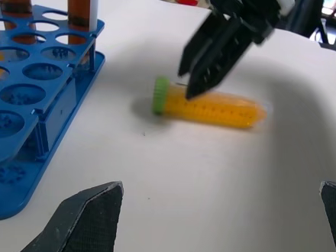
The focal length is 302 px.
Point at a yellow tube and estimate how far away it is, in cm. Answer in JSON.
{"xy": [212, 108], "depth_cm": 27.9}
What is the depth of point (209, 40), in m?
0.285
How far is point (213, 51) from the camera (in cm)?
24.4
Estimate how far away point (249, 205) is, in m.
0.222
